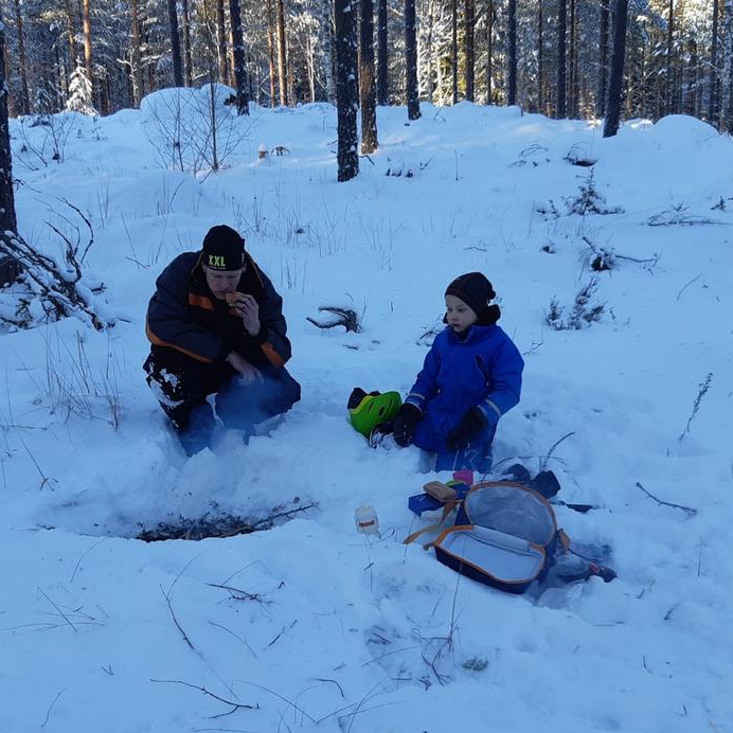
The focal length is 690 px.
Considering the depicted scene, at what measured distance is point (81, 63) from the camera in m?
32.3

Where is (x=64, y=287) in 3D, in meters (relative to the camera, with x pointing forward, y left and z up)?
(5.46, 2.36, 0.61)

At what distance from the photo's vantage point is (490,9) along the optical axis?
83.7 feet

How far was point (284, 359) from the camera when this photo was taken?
4177 millimetres

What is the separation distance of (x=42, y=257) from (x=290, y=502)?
301 cm

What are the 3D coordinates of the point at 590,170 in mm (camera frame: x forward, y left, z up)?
(11971, -3914, 3409)

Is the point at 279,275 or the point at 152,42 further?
the point at 152,42

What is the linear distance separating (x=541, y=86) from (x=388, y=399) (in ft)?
103

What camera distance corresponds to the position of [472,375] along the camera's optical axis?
382 cm

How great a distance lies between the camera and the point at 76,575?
2779 millimetres

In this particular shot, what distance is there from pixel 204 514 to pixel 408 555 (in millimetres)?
1360

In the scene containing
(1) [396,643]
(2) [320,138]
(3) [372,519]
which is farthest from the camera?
(2) [320,138]

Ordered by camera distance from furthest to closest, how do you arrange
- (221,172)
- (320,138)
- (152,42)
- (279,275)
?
(152,42) → (320,138) → (221,172) → (279,275)

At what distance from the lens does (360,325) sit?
5.85m

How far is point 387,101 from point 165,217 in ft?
52.4

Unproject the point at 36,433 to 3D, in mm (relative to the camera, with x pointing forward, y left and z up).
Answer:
(3898, 1849, -384)

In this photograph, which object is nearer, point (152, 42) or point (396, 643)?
point (396, 643)

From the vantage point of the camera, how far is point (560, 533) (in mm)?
3039

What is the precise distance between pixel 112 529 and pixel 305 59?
44.9 meters

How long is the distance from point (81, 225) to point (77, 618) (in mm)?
6731

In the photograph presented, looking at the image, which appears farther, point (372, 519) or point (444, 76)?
point (444, 76)

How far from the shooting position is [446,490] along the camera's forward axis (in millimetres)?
3266

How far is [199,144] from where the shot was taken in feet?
45.7
